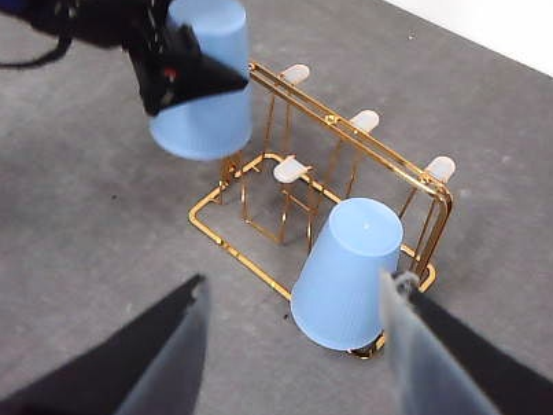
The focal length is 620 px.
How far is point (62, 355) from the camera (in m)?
0.507
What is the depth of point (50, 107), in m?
0.690
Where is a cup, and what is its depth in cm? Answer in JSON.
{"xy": [334, 296], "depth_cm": 46.1}
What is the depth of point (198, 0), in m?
0.443
